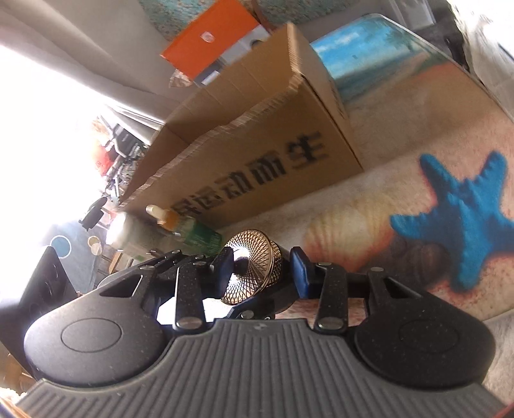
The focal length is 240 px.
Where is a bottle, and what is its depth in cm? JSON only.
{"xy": [190, 231], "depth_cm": 26.8}
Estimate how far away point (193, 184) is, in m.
0.235
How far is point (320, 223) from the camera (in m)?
0.222
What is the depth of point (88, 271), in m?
1.836
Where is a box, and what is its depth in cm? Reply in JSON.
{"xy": [265, 135], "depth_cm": 17.9}
